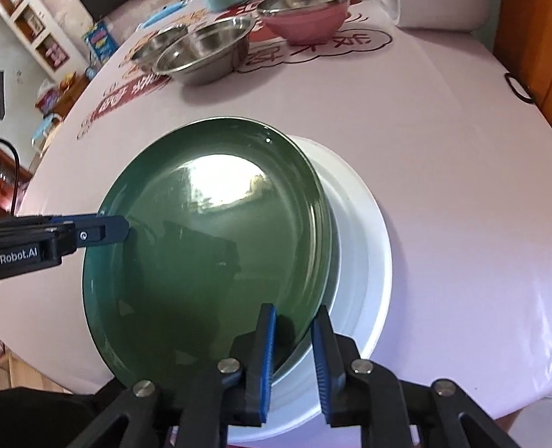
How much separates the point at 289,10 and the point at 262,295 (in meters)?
0.297

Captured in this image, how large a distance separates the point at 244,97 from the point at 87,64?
268.0cm

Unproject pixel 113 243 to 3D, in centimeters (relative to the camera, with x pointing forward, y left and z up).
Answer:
(16.6, 11.1, -1.2)

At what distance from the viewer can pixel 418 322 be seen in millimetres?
138

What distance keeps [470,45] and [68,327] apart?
0.581m

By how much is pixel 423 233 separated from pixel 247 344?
0.435ft

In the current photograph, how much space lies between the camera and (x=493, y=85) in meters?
0.201

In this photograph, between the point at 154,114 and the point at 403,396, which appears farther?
the point at 154,114

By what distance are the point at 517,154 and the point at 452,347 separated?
0.170 m

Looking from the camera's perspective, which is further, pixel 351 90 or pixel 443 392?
pixel 351 90

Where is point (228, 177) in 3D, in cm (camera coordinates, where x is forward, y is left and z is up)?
(16.9, 2.9, 2.9)

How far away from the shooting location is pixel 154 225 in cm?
17.6

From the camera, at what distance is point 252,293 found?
13.5 centimetres

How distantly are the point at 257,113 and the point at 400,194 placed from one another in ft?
0.524

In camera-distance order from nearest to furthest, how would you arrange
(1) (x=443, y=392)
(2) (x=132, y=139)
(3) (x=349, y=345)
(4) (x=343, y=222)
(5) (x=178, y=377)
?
(1) (x=443, y=392) < (3) (x=349, y=345) < (5) (x=178, y=377) < (4) (x=343, y=222) < (2) (x=132, y=139)

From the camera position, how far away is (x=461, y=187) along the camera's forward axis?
0.545 ft

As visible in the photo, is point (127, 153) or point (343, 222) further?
point (127, 153)

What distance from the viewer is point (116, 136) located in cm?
34.3

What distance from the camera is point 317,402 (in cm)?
12.1

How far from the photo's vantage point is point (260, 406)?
6.1cm

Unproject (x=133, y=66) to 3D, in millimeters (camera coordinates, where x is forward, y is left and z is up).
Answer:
(497, 328, 362)

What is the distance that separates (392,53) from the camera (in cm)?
25.8

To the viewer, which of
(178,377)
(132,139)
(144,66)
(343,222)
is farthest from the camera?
(144,66)
